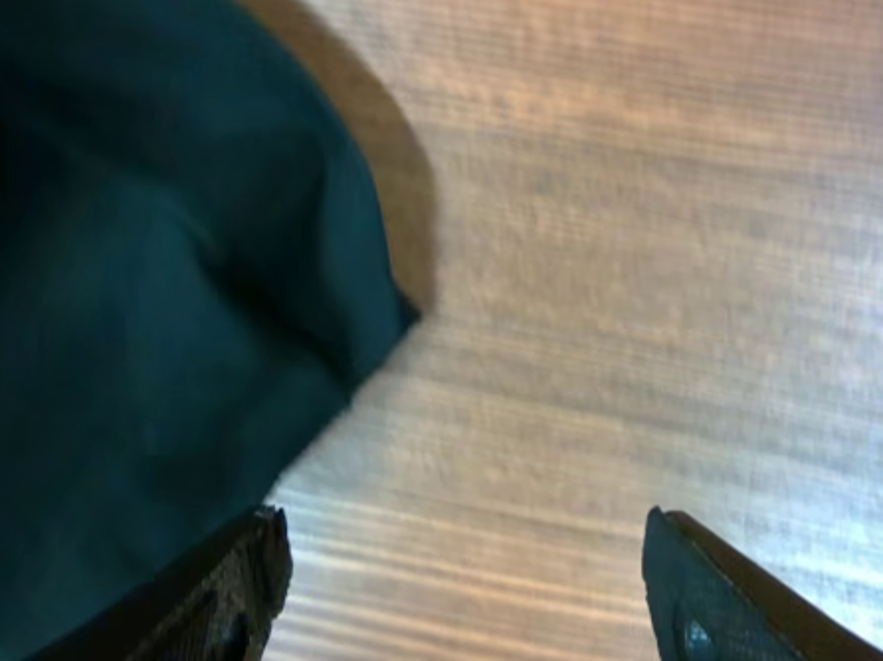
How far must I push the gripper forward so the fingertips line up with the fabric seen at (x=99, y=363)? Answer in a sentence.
I'd say 0.116 meters.
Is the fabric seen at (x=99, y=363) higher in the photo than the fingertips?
Yes.
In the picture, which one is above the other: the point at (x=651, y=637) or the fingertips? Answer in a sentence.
The fingertips appear above the point at (x=651, y=637) in the picture.
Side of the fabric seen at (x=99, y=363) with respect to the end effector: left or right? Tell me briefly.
Left.
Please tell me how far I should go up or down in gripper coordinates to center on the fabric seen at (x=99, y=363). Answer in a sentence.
It's 0.038 meters down.
